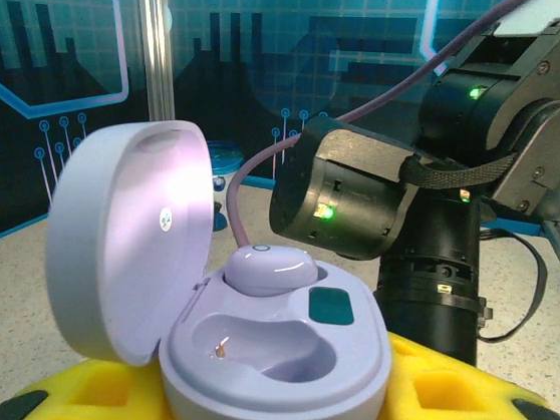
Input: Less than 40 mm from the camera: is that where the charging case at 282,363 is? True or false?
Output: False
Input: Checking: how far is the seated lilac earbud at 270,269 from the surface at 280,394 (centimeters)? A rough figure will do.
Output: 3 cm or so.
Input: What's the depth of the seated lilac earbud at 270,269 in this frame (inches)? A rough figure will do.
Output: Roughly 3 in.
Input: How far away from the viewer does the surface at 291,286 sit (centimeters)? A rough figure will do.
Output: About 8 cm from the camera.
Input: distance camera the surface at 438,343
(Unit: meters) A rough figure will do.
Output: The camera is 0.20 m from the surface at 438,343.
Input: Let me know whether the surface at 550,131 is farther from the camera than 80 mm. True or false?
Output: True
